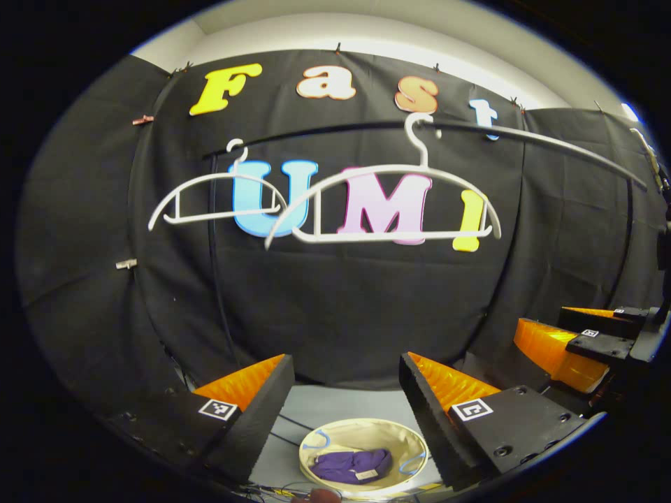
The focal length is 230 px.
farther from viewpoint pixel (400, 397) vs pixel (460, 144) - pixel (400, 397)
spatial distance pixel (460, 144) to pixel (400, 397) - 55.3 inches
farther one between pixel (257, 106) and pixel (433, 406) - pixel (257, 106)
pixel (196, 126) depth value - 25.8 inches
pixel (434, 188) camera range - 30.0 inches
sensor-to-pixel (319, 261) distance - 31.4 inches
